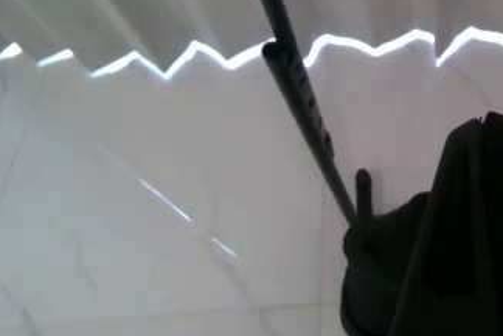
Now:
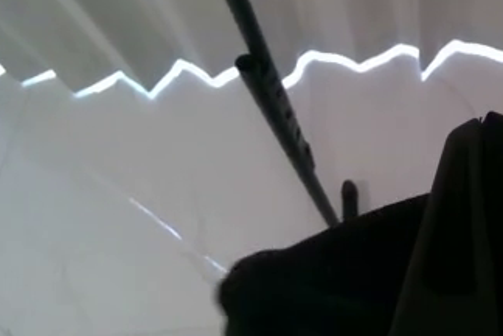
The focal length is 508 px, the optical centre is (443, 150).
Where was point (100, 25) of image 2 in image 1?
[115, 6]
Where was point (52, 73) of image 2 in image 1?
[69, 53]
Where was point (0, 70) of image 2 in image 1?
[17, 50]
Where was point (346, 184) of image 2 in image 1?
[360, 173]
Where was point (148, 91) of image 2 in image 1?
[163, 71]
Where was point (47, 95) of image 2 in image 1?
[63, 75]
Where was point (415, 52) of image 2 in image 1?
[430, 38]
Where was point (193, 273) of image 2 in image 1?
[205, 257]
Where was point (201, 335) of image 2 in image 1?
[214, 318]
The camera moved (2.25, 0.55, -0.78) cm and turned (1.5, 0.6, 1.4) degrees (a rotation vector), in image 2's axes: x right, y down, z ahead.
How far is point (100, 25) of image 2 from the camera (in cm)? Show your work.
Same point in image 1: (115, 6)
Lens distortion: too large to triangulate
Depth by eye ≈ 127.6 cm
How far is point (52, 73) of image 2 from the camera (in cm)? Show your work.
Same point in image 1: (69, 53)
Lens distortion: too large to triangulate
Depth by eye ≈ 140.7 cm
